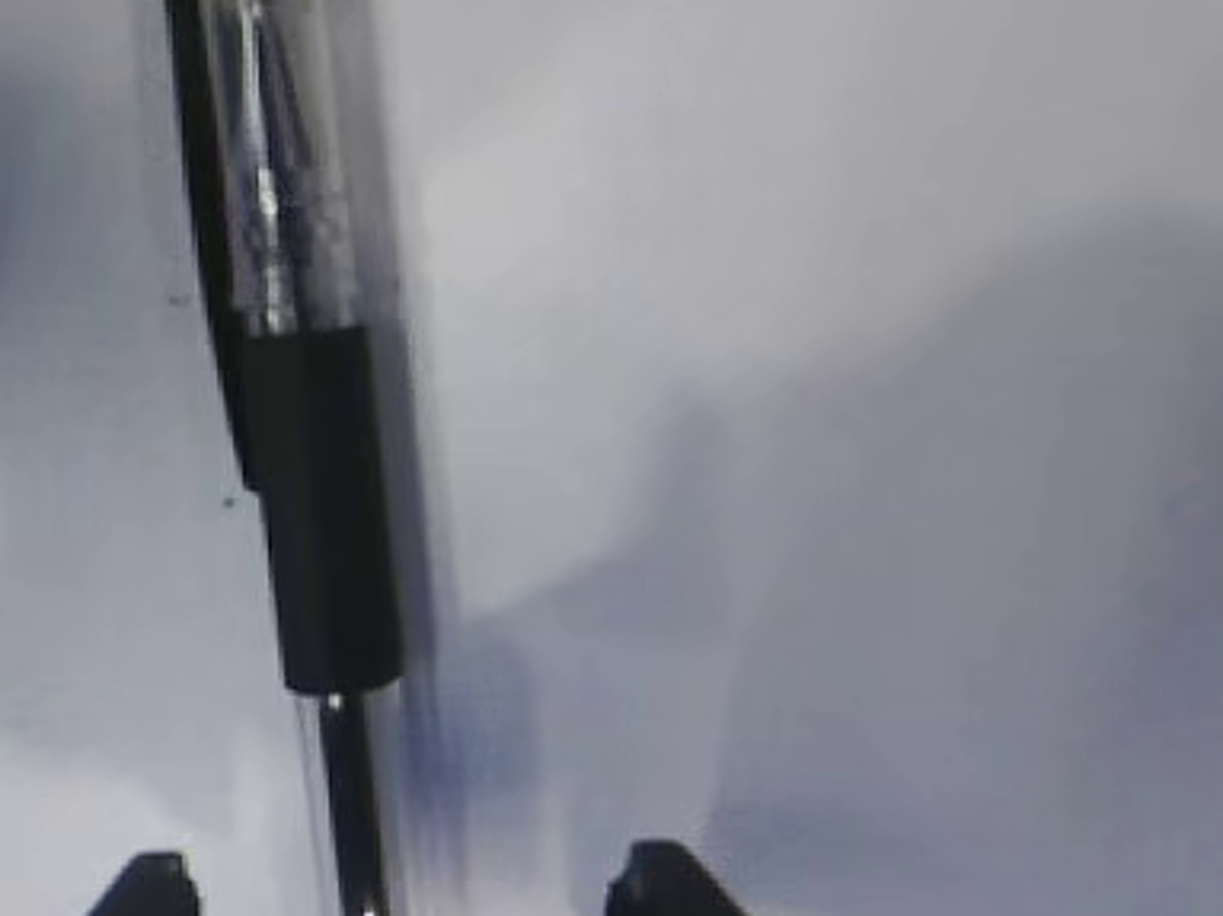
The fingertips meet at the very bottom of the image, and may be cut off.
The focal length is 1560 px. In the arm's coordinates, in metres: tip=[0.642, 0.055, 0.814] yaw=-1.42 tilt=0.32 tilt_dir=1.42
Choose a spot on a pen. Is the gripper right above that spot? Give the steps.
Pen: pixel (320, 499)
Where the gripper would land: (448, 786)
Error right in the image ≈ -0.009 m
Error up in the image ≈ 0.028 m
Image right, in the arm's axes = (cos(yaw), sin(yaw)) = (cos(-1.42), sin(-1.42)) = (0.150, -0.989)
Image up, in the arm's axes = (-sin(yaw), cos(yaw)) = (0.989, 0.150)
Move = error right × image right + error up × image up = -0.009 × (0.150, -0.989) + 0.028 × (0.989, 0.150) = (0.026, 0.013) m
Target = tip + move = (0.642, 0.055) + (0.026, 0.013) = (0.668, 0.068) m
Length of the move = √(0.026² + 0.013²) = 0.029 m
Lined up (within 0.02 m)? 0.029 ≥ 0.02, so no
